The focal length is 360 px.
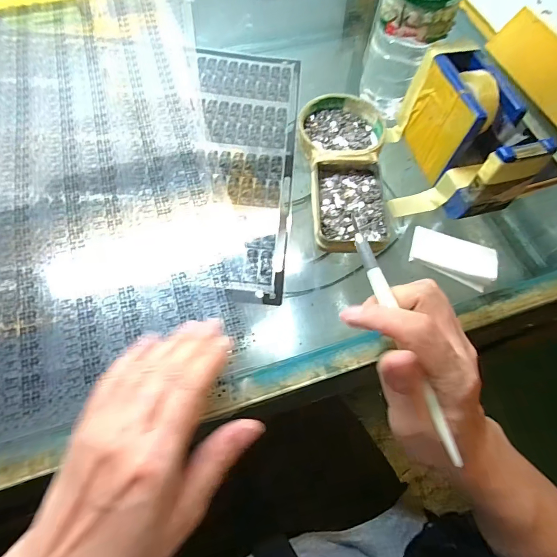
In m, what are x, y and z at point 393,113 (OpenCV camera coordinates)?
(0.122, -0.175, 0.380)

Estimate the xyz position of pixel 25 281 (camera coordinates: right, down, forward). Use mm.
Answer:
(-193, 3, 273)

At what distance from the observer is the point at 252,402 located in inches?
9.89

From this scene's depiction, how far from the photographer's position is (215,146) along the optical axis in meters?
0.34

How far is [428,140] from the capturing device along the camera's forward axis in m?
0.32

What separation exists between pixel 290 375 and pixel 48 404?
16.6cm

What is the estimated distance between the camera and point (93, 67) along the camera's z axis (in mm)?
385

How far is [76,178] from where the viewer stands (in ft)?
1.03

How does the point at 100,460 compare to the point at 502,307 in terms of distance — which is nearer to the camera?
the point at 100,460

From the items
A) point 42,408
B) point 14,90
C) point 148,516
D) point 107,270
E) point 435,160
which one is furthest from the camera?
point 14,90

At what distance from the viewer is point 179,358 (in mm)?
213

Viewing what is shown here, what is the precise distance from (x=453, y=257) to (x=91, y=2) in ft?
1.70

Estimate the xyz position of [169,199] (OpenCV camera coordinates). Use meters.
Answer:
(-0.094, -0.068, 0.307)

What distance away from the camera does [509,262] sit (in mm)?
510

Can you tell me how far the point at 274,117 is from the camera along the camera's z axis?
0.36 meters

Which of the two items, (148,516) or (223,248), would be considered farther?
(223,248)

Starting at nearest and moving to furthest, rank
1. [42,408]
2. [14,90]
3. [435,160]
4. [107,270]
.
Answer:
[42,408] < [107,270] < [435,160] < [14,90]

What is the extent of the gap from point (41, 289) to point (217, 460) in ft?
0.62

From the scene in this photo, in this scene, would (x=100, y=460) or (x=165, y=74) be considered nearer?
(x=100, y=460)

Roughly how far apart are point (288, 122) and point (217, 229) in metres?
0.15

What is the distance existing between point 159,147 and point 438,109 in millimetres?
248

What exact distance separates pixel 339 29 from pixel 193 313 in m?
0.62

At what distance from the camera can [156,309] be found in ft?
0.89
